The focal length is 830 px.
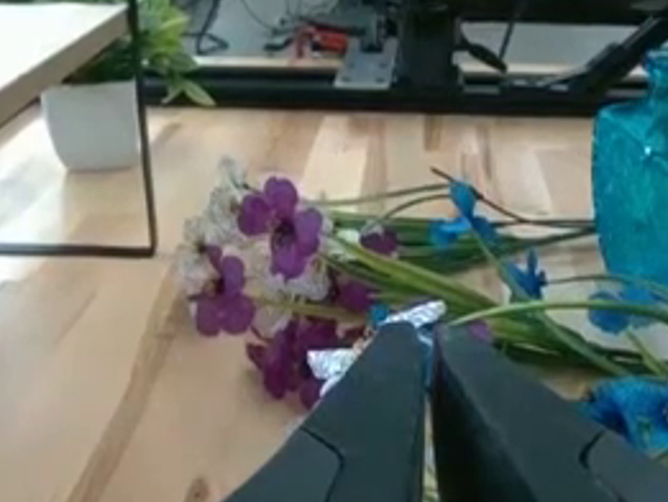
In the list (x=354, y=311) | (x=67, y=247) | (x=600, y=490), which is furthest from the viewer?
(x=67, y=247)

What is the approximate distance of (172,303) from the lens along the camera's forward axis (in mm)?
491

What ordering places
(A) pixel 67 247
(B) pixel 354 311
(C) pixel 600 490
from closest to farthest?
(C) pixel 600 490
(B) pixel 354 311
(A) pixel 67 247

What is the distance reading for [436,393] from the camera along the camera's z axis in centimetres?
9.2

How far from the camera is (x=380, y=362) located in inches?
3.60

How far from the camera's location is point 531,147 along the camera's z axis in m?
0.712

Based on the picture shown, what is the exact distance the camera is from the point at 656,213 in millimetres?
427

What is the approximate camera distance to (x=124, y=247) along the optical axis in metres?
0.556

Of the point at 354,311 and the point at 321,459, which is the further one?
the point at 354,311

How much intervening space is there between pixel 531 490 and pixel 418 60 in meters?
0.749

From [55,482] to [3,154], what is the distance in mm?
429

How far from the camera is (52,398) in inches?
16.33

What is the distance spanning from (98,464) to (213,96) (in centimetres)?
52.0

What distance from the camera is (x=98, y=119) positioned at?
2.200ft

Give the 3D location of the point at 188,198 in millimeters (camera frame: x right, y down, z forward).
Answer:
(-109, -40, 626)

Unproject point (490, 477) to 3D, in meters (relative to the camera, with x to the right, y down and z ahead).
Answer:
(0.014, 0.021, 0.076)

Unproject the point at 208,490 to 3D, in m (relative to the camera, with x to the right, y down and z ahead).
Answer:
(-0.053, 0.101, 0.355)

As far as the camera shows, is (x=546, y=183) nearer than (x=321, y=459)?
No

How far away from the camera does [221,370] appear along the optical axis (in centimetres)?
43.2

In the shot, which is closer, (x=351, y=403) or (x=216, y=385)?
(x=351, y=403)

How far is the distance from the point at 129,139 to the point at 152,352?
11.08 inches

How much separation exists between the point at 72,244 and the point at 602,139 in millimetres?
347

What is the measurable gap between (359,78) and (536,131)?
185 millimetres
